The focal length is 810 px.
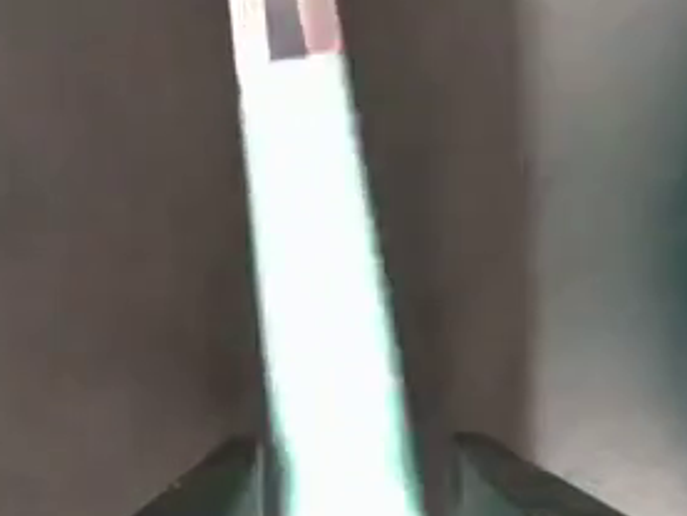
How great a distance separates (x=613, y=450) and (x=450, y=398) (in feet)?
0.10

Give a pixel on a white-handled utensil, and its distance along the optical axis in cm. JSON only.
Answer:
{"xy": [323, 395], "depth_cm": 11.3}

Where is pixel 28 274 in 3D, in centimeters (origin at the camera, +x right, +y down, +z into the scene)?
(-4.4, 0.2, 11.0)

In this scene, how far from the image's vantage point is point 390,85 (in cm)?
11.1

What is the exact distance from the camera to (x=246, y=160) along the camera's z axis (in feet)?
0.36

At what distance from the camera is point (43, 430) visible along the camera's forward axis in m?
0.12

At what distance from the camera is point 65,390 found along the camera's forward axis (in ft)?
0.38

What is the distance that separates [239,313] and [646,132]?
0.209 ft

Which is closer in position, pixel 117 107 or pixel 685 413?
pixel 117 107

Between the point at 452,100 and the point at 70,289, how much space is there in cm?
5.9

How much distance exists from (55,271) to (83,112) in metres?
0.02

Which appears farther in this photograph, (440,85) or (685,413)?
(685,413)

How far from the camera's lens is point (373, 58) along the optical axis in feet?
0.36

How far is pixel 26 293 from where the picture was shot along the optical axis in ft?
0.36

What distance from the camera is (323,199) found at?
0.11 metres

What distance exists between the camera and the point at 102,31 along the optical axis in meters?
0.10

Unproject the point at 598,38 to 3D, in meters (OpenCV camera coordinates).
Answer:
(0.035, -0.030, 0.115)
